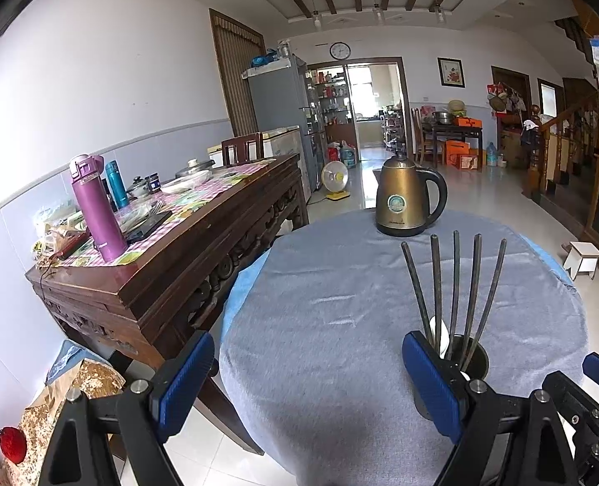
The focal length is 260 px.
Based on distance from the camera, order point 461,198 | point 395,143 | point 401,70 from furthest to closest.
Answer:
point 395,143
point 401,70
point 461,198

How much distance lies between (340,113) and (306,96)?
5.069ft

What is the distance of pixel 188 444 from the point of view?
731 millimetres

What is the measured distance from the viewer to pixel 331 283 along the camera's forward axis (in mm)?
569

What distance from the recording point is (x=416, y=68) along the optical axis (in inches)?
139.55

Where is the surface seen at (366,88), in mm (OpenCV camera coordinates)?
(1281, -3089, 4293)

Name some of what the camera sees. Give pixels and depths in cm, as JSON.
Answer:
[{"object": "round table", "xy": [332, 295], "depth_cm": 53.2}]

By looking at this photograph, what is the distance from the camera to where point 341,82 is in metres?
4.181

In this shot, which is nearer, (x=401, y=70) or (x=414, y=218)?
(x=414, y=218)

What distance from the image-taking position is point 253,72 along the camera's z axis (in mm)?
2701

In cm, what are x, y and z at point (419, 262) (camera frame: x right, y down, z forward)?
(29.3, 4.3, 57.8)

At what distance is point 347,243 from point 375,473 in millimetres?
582

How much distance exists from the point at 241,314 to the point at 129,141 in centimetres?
149.7

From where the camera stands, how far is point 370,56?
12.072ft

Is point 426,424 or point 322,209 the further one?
point 322,209

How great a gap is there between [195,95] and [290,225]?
1705 mm

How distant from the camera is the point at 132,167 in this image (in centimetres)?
132.8

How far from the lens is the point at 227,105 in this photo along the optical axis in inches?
96.62
